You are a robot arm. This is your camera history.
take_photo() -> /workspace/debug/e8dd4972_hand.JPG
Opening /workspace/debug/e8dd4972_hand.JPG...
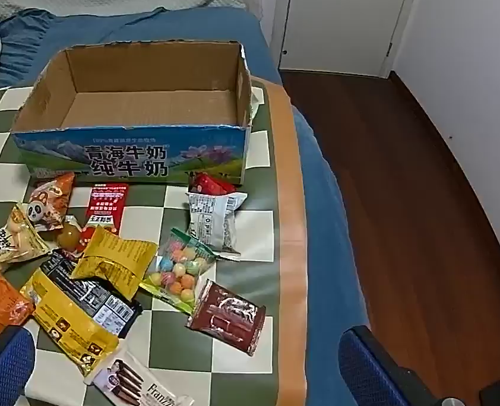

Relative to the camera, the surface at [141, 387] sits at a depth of 441 mm.
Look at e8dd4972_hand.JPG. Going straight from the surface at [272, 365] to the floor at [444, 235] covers 1472 mm.
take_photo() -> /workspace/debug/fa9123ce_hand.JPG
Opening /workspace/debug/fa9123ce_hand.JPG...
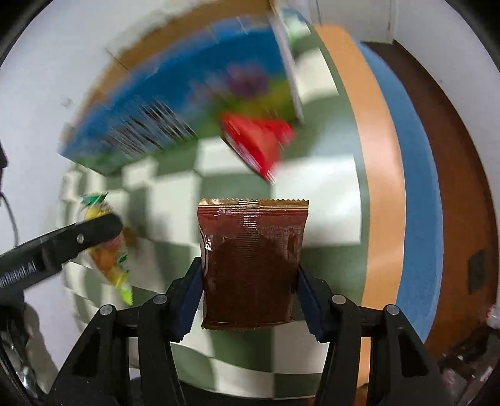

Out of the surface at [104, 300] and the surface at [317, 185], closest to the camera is the surface at [317, 185].
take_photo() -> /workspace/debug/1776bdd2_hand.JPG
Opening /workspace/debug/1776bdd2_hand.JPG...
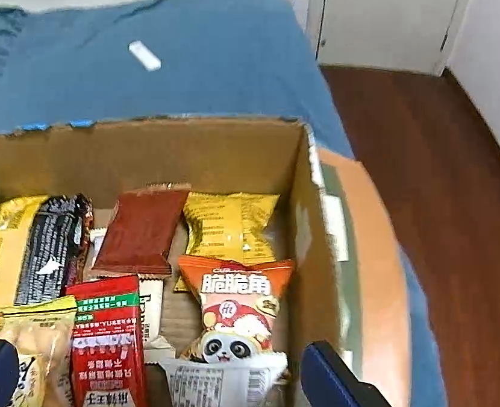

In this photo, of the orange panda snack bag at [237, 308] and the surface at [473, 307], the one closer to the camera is the orange panda snack bag at [237, 308].
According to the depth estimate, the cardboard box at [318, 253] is 227 mm from the camera.
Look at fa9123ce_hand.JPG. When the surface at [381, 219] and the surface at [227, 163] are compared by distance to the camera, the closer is the surface at [381, 219].
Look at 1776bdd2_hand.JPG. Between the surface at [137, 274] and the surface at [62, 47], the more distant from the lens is the surface at [62, 47].
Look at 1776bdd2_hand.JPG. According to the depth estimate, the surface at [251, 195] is 318 mm from the camera.
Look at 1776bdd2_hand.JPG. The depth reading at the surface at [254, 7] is 1237 mm.
